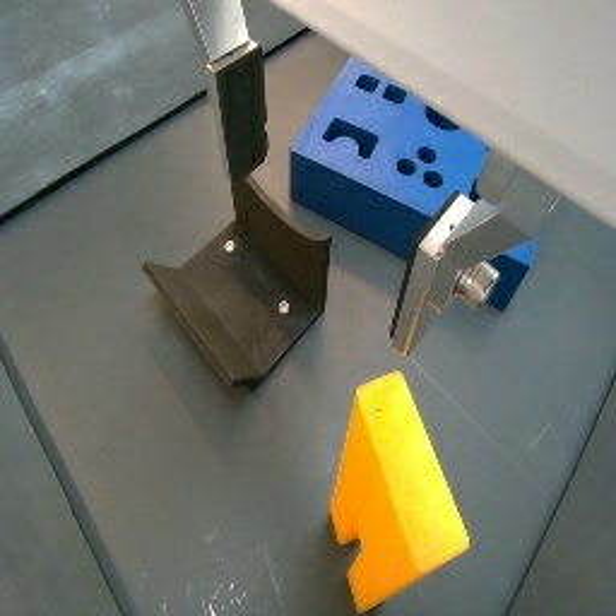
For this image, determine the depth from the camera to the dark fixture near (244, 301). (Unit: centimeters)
approx. 33.9cm
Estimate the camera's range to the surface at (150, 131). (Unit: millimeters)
approx. 455mm
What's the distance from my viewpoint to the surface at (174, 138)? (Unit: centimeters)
approx. 44.9cm
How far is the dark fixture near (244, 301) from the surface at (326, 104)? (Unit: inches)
approx. 7.3in
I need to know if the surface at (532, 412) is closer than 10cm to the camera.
no
